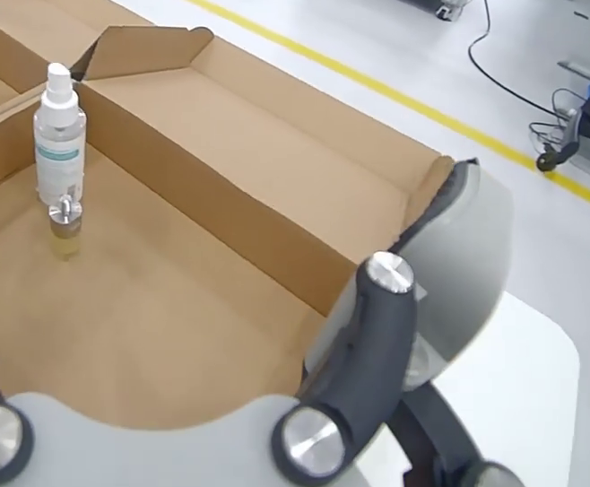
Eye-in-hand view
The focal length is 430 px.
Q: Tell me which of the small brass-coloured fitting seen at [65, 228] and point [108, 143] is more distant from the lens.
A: point [108, 143]
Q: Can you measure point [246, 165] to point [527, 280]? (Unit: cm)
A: 131.1
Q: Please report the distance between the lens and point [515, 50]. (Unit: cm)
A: 274.0
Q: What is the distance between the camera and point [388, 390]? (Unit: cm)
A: 8.2
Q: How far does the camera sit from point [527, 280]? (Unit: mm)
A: 1485
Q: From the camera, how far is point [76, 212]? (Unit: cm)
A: 30.3
